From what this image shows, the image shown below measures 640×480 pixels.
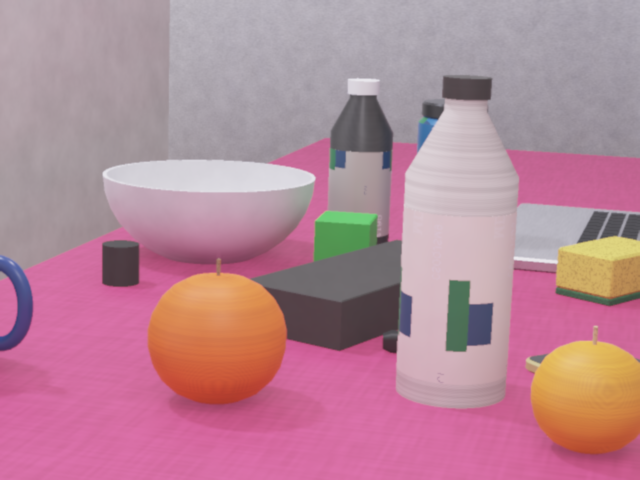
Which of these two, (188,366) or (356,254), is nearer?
(188,366)

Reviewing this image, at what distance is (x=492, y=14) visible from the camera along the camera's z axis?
12.467ft

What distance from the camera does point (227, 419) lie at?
2.542 ft

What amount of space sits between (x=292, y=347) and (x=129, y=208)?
0.930 ft

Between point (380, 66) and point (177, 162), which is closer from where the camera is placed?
point (177, 162)

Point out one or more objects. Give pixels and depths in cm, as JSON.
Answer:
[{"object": "cylinder", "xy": [120, 263], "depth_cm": 108.5}]

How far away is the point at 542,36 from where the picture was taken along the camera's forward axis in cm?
372.3

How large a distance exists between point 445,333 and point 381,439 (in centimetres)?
8.7

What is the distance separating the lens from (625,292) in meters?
1.09

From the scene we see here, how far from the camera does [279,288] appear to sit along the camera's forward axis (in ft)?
3.11

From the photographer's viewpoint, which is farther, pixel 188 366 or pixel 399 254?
pixel 399 254

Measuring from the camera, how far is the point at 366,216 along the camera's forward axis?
117.5 centimetres

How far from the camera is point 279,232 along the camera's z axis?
1171 millimetres

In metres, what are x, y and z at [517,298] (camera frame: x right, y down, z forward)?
(0.164, 0.049, 1.097)

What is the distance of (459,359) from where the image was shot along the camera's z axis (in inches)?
31.62

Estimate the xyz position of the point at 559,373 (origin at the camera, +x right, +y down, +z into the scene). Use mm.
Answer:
(131, 73, 720)

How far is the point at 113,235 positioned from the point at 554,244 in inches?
16.92

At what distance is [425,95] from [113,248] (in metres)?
2.95
